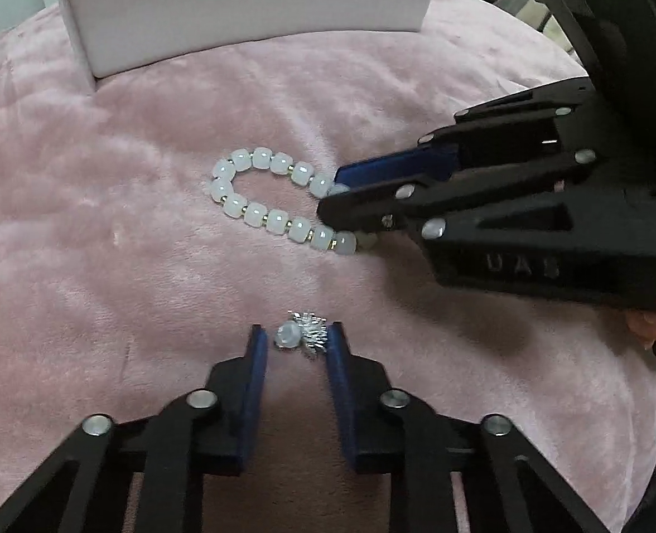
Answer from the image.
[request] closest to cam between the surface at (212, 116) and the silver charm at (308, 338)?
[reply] The silver charm at (308, 338).
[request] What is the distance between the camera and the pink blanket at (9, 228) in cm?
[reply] 11.0 cm.
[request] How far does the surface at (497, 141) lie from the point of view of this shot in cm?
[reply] 12.2 cm.
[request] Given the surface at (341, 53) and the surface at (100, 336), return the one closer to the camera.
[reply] The surface at (100, 336).
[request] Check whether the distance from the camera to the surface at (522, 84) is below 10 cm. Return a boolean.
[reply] False
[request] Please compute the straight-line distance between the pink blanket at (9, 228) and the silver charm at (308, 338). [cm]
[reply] 15.0 cm.
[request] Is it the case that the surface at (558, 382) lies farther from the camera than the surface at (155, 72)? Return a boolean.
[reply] False
